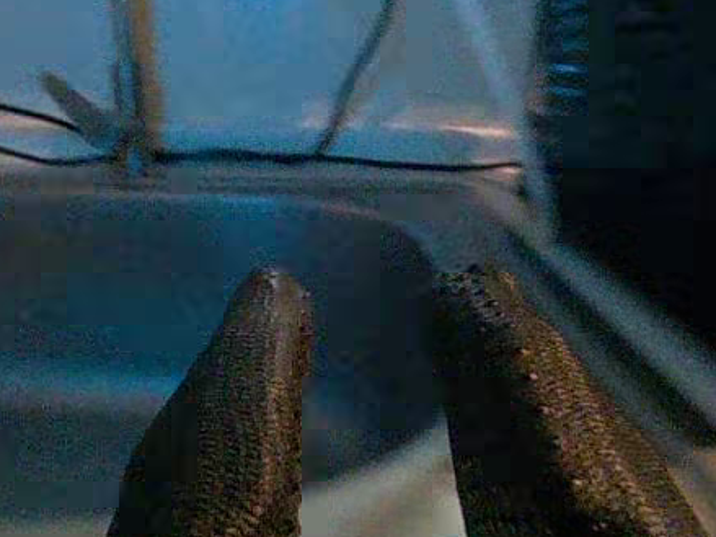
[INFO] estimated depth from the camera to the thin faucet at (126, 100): 0.49 m
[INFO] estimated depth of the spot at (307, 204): 0.45 m
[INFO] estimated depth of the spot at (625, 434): 0.07 m
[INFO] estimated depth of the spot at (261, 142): 0.55 m
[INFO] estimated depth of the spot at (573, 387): 0.07 m
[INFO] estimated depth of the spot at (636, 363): 0.25 m
